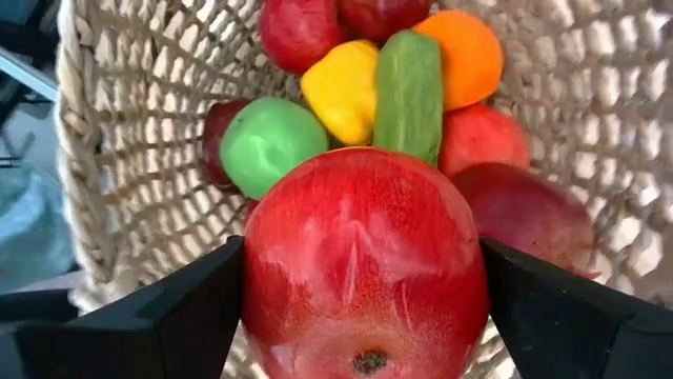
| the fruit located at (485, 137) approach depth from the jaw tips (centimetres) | 12.5 |
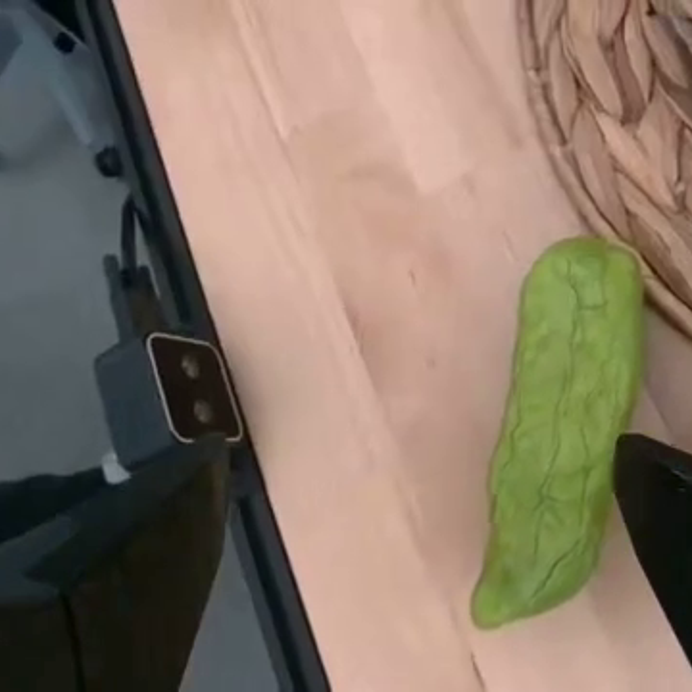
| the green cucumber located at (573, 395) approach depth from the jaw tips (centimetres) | 7.7 |
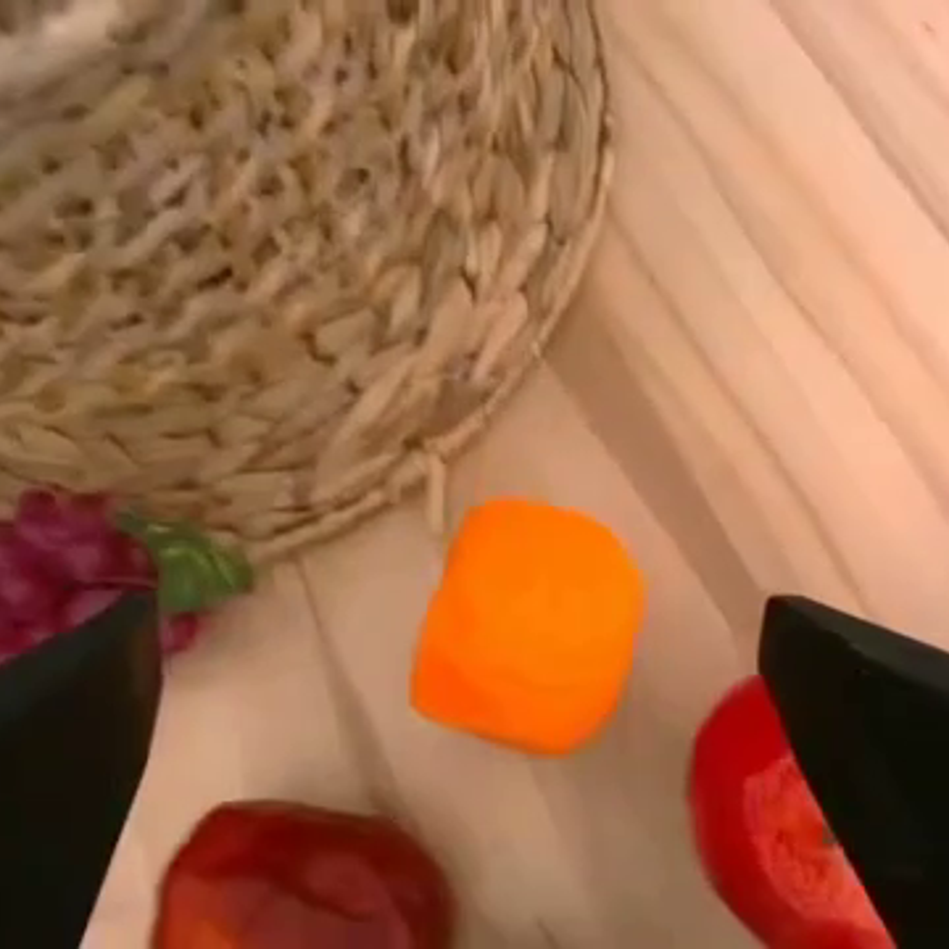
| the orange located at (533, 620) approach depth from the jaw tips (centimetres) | 10.4 |
